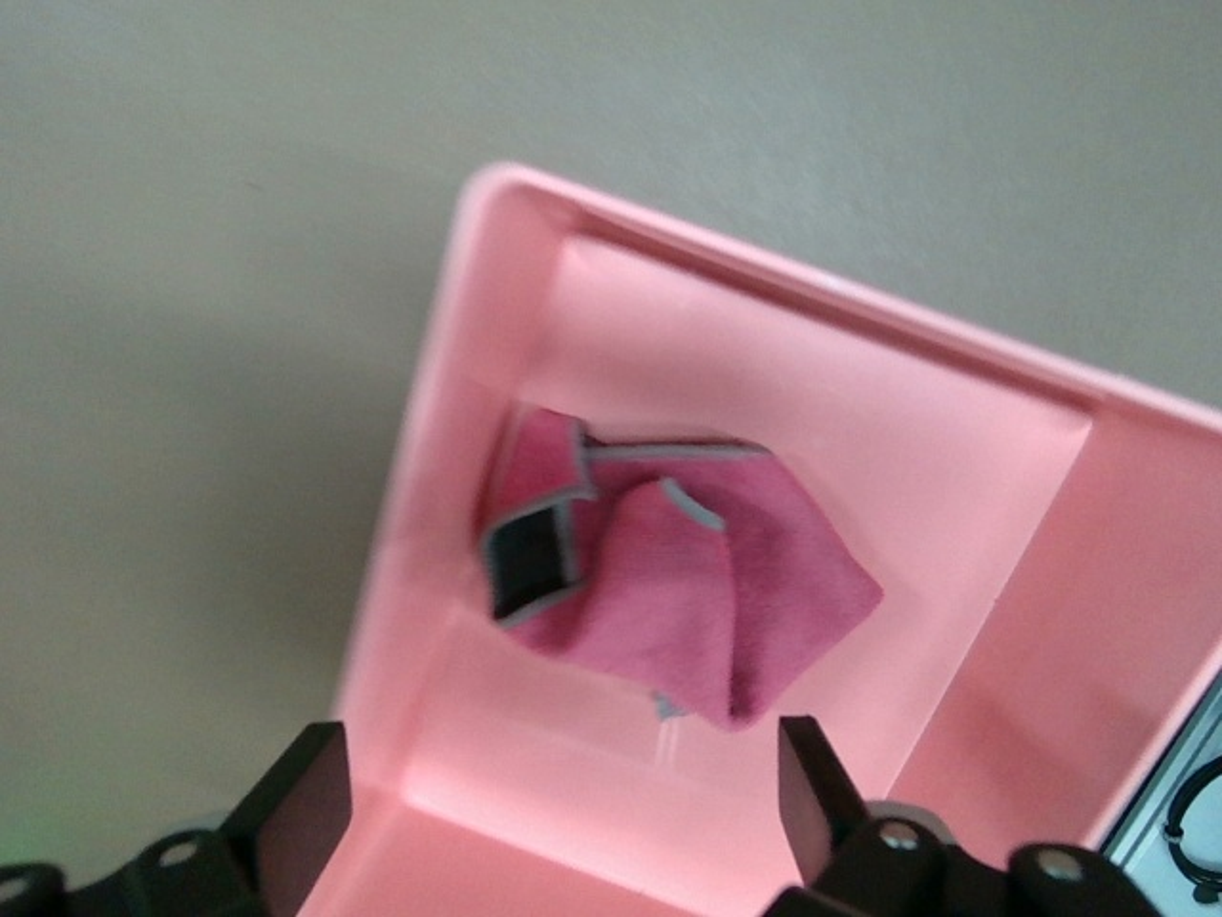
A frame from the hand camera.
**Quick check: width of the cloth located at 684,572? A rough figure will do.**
roughly 4 in

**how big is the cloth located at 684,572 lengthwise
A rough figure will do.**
roughly 6 in

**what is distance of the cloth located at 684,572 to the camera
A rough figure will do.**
roughly 11 in

